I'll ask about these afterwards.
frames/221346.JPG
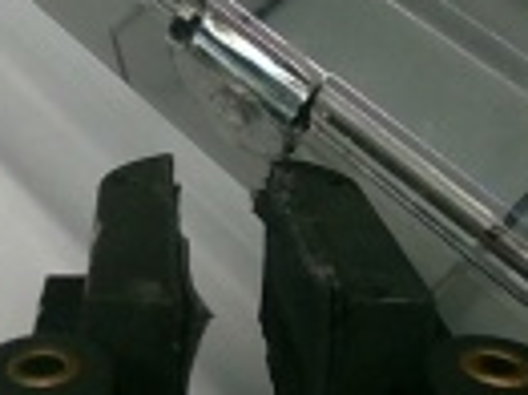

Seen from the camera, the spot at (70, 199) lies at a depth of 5.7 inches.
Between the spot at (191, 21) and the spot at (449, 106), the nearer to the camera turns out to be the spot at (191, 21).
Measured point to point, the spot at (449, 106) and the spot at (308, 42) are 1.0 inches apart.
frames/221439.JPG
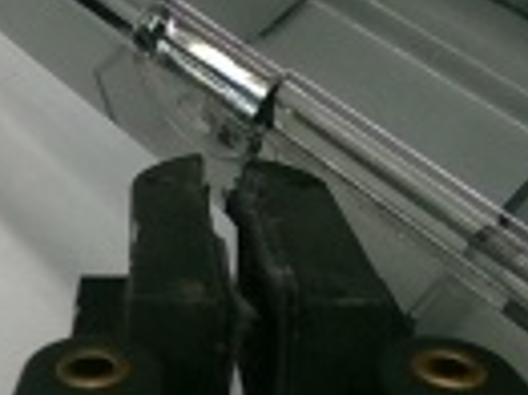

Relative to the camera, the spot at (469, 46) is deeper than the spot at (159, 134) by 1.3 inches.
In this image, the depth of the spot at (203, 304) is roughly 2.9 inches.
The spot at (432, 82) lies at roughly 6.2 inches from the camera.
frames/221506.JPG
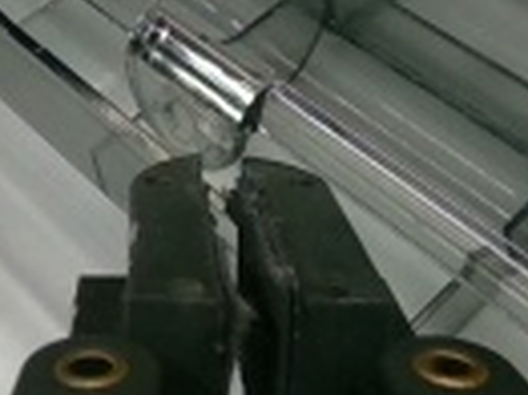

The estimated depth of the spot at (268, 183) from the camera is 3.8 inches.
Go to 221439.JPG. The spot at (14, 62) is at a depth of 6.6 inches.
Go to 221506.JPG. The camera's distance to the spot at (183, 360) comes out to 3.0 inches.
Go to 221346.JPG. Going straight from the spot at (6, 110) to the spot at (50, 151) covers 0.5 inches.
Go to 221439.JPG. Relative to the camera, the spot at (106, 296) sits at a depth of 3.2 inches.
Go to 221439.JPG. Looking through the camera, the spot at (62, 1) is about 4.7 inches away.
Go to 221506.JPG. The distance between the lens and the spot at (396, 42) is 7.0 inches.
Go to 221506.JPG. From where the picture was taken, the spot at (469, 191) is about 6.7 inches away.
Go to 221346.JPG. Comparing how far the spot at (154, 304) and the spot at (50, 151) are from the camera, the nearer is the spot at (154, 304).
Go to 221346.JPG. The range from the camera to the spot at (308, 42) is 6.1 inches.
